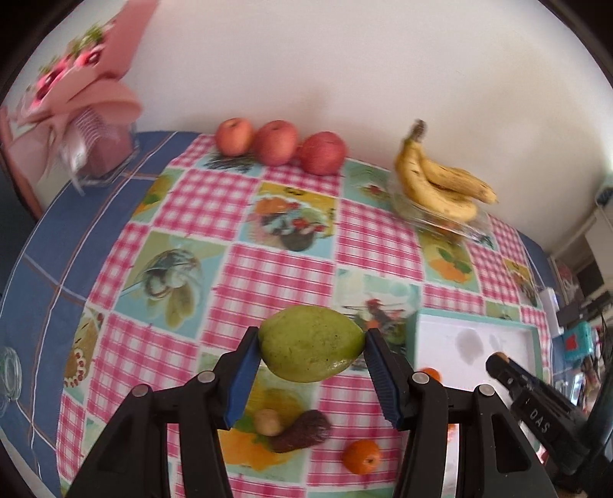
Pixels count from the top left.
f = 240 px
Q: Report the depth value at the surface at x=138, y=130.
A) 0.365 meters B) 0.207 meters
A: A
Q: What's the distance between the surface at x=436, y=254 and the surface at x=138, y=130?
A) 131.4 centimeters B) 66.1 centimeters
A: B
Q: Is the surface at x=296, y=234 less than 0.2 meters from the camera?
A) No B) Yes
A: A
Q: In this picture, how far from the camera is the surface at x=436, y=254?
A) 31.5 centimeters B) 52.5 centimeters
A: A
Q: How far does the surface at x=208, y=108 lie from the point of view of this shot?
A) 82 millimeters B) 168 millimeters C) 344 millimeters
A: C
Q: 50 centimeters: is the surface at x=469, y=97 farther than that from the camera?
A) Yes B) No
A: B
